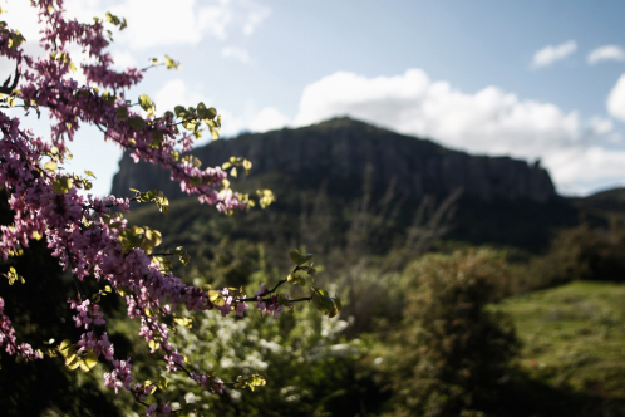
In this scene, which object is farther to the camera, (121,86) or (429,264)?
(429,264)

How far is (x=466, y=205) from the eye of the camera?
78336 mm

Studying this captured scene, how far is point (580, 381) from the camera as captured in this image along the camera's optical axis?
569 centimetres

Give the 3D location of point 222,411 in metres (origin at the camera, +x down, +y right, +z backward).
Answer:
(2.29, -1.02, -4.38)

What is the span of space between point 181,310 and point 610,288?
1621 cm

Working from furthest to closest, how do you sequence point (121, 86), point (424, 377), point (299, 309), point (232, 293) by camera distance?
point (299, 309) → point (424, 377) → point (121, 86) → point (232, 293)

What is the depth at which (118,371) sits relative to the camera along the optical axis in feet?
5.42

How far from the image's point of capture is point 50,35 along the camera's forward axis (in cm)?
267

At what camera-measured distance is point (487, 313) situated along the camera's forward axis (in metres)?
5.64

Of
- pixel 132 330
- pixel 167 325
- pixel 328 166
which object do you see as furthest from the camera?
pixel 328 166

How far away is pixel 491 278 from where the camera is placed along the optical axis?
18.6 ft

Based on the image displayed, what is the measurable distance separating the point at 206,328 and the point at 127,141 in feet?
11.9

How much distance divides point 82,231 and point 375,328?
8.66 m

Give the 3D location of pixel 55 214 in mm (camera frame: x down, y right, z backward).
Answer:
(21, -962, -1444)

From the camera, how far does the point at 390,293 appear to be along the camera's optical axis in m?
10.7

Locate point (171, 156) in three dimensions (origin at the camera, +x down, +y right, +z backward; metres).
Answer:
(-0.33, -0.89, -2.47)

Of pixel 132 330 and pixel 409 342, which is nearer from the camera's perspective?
pixel 132 330

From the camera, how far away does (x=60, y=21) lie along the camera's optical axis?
2.69 metres

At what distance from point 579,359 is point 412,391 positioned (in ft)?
9.01

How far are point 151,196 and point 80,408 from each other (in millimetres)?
2230

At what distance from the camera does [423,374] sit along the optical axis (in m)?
5.60

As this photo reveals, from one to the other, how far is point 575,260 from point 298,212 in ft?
113

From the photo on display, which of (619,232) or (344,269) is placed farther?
(619,232)
